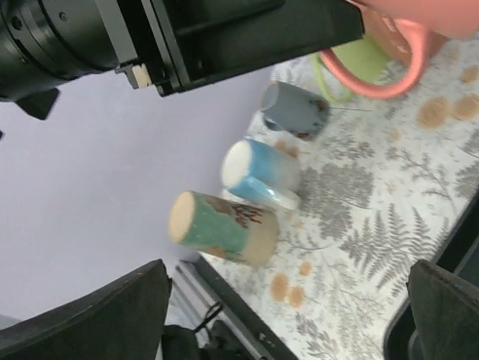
Query: To center the gripper on the pink handle at pixel (414, 31), go left or right?
Result: right
Query: How far am I from the green mug at pixel (227, 228), measured at the fingertips? I need it in meters. Number only.
Result: 0.438
Query: how far do the fingers have to go forward to get to the pink handle at pixel (414, 31)
I need it in meters. Number only.
Result: 0.090
Query: How far is the salmon-pink square-based ceramic mug at pixel (442, 6) in front of your fingers, counting only the gripper's forward direction? I need it in meters. Number only.
Result: 0.080
